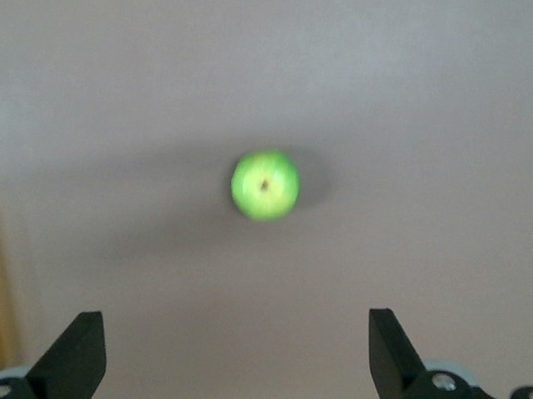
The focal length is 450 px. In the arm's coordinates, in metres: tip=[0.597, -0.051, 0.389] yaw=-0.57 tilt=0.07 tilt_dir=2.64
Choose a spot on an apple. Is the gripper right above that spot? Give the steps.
Apple: at (265, 185)
Going straight down, the gripper lands at: (274, 173)
Gap right in the image ≈ -0.010 m
Gap up in the image ≈ -0.012 m
Image right, in the arm's axes = (cos(yaw), sin(yaw)) = (cos(-0.57), sin(-0.57)) = (0.842, -0.540)
Image up, in the arm's axes = (-sin(yaw), cos(yaw)) = (0.540, 0.842)
Move = gap right × image right + gap up × image up = -0.010 × (0.842, -0.540) + (-0.012) × (0.540, 0.842) = (-0.015, -0.005) m
New position = tip + move = (0.597, -0.051) + (-0.015, -0.005) = (0.582, -0.056) m
Length of the move = √((-0.015)² + (-0.005)²) = 0.016 m
Lined up (within 0.02 m)? 0.016 < 0.02, so yes
